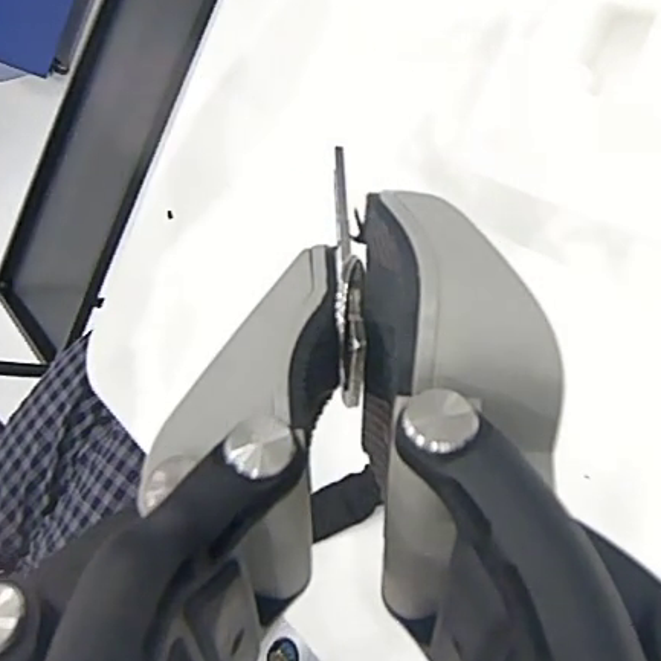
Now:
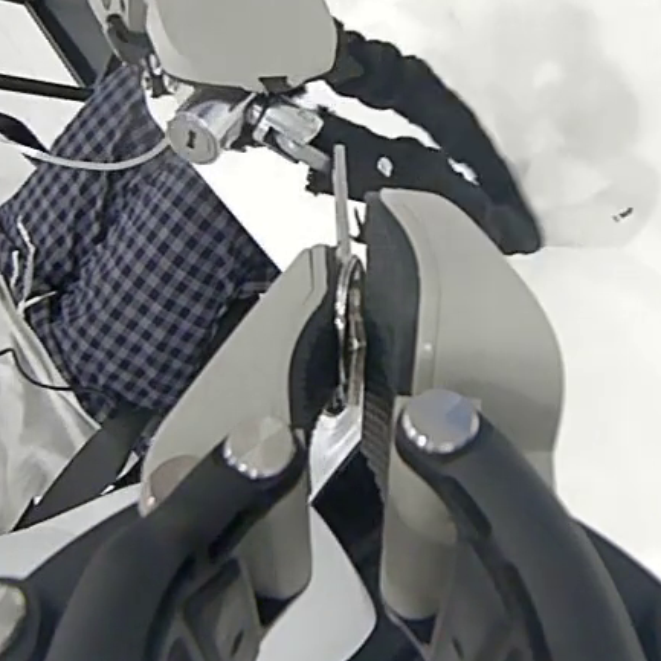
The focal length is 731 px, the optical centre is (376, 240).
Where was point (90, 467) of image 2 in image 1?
out of view
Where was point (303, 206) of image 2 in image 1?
hidden
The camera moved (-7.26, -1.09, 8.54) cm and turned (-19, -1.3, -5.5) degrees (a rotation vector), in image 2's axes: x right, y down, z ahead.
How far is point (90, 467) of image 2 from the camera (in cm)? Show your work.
Match in image 1: out of view, so can't triangulate
Depth ≈ 77.4 cm
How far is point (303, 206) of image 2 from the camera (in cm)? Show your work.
Match in image 1: hidden, so can't triangulate
Depth ≈ 58.9 cm
